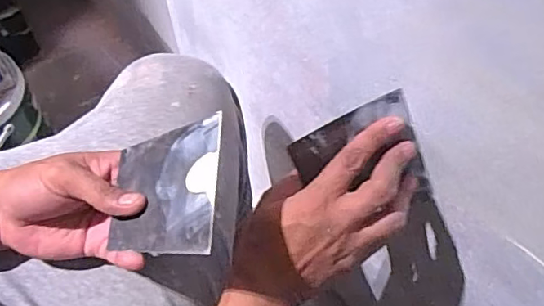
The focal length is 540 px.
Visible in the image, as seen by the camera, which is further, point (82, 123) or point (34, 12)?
point (34, 12)

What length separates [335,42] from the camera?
0.44 meters

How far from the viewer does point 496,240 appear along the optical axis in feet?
1.39

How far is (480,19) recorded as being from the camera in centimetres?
30.4

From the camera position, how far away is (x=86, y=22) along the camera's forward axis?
1.17 metres

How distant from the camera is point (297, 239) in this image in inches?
16.14

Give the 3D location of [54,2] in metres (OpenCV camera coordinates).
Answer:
(-0.469, -0.323, 1.175)

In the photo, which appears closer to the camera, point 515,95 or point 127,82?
point 515,95

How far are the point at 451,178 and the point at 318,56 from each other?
0.15m

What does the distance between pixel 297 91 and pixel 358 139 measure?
0.15 meters

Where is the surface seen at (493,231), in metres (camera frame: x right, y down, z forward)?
(0.171, 0.060, 0.419)

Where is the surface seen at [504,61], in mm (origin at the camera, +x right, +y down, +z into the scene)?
(131, -51, 307)

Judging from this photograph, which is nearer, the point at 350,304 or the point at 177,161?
the point at 177,161

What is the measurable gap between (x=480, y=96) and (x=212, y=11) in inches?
13.17

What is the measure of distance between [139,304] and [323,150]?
0.19 meters

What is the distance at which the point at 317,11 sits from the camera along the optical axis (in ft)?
1.42

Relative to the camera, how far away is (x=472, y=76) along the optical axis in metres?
0.34

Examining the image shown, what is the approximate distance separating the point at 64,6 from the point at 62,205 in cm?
90.5

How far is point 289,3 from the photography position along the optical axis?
17.97 inches

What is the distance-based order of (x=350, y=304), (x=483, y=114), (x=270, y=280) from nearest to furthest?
(x=483, y=114) → (x=270, y=280) → (x=350, y=304)

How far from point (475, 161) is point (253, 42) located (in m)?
0.26

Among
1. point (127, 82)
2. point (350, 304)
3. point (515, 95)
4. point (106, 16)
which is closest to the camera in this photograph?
point (515, 95)

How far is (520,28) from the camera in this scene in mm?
286
